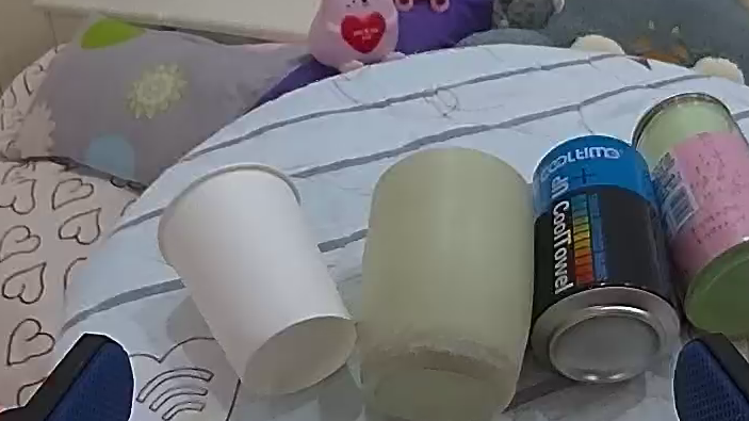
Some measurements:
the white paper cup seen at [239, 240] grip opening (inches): 2
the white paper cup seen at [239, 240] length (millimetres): 102
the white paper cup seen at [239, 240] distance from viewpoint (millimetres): 268
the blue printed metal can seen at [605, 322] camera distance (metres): 0.25
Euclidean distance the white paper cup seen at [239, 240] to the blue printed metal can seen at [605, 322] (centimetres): 15
